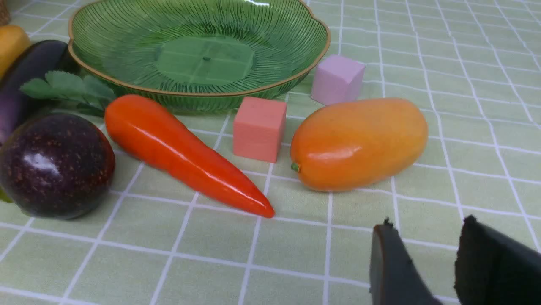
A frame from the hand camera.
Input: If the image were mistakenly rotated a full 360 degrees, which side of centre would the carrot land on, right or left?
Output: Left
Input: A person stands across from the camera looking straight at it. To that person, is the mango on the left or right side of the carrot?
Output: Left
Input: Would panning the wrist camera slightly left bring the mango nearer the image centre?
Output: No
